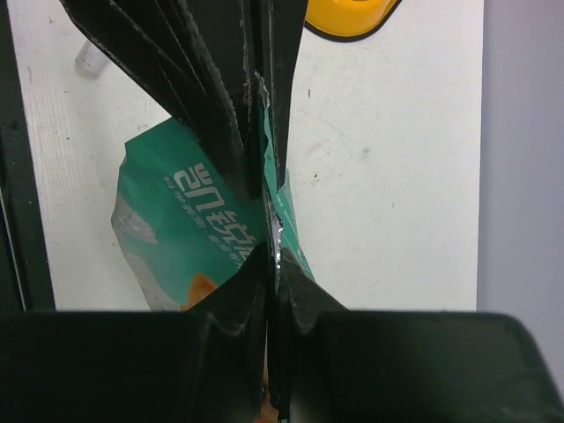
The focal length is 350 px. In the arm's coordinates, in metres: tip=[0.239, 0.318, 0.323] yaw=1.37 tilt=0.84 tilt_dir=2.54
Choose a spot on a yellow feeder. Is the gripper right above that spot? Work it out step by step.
Yellow feeder: at (336, 19)
Spot straight below the gripper: (176, 199)
Error right in the picture ≈ 0.215 m
Error up in the picture ≈ 0.244 m
Picture right, in the arm's axes = (cos(yaw), sin(yaw)) = (cos(1.37), sin(1.37)) = (0.199, 0.980)
Picture up, in the arm's axes = (-sin(yaw), cos(yaw)) = (-0.980, 0.199)
Move = error right × picture right + error up × picture up = 0.215 × (0.199, 0.980) + 0.244 × (-0.980, 0.199) = (-0.196, 0.259) m
New position = tip + move = (0.239, 0.318) + (-0.196, 0.259) = (0.043, 0.577) m
Length of the move = √((-0.196)² + 0.259²) = 0.325 m
Lined up (within 0.02 m)? 0.325 ≥ 0.02, so no
